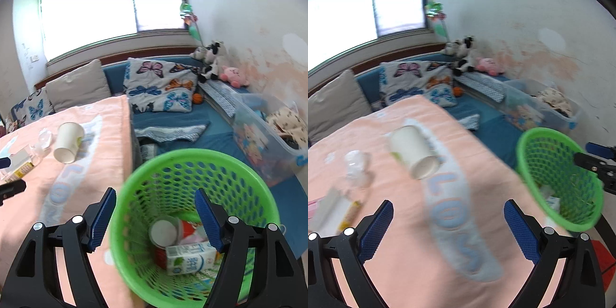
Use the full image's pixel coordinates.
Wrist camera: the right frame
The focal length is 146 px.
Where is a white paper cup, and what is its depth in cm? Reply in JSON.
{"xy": [415, 152], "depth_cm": 22.6}
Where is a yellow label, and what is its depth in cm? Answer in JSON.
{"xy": [349, 215], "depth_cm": 18.8}
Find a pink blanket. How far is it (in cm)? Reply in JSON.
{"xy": [405, 260], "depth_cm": 16.2}
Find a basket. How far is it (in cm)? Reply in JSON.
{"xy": [559, 175], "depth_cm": 35.5}
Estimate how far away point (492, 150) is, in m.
0.69
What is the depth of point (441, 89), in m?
1.00
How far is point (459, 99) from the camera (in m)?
1.06
